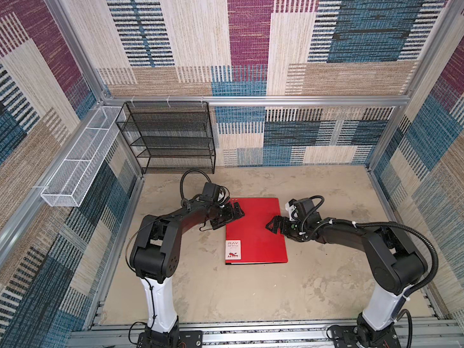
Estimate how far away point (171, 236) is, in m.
0.538
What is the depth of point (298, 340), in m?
0.768
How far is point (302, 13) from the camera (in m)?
0.750
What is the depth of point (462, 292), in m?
0.755
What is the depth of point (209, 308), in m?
0.817
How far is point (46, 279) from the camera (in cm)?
68.8
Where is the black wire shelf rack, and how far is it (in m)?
(164, 137), 1.123 m
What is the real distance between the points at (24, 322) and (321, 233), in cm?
82.0
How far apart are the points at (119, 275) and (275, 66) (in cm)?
96.1
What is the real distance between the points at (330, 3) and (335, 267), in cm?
87.1
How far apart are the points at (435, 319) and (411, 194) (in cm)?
45.1
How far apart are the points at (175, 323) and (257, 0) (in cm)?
96.1
